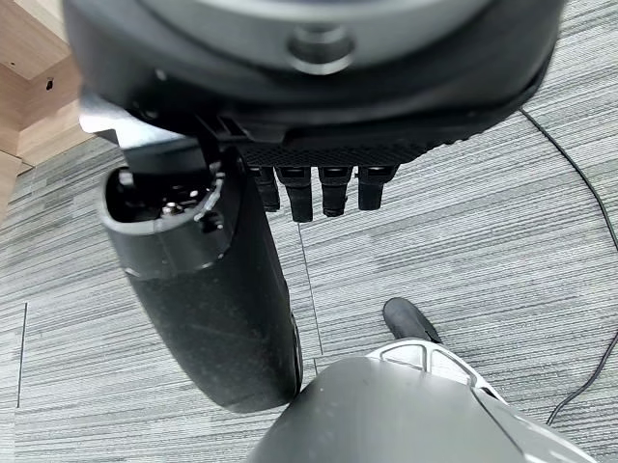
Let me know whether point (105, 217) is farther from the camera than 80mm.
=> nope
What's the range from the camera to point (438, 216) (millimetres)?
=> 612mm
the camera and point (575, 133) more than 300mm apart?
=> yep
